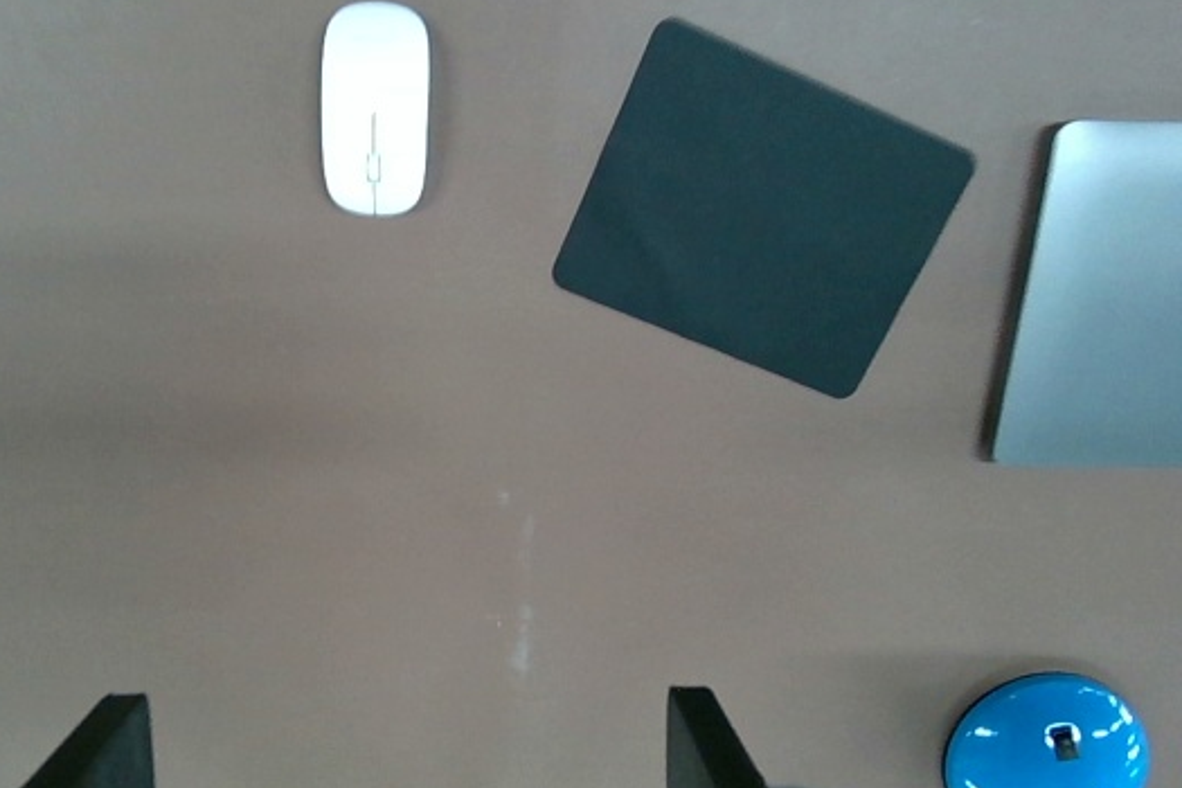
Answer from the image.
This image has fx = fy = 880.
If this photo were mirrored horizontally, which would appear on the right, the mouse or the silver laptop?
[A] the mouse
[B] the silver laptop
A
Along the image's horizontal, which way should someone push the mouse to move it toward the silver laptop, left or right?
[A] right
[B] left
A
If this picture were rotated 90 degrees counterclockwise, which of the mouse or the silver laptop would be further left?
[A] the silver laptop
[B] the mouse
B
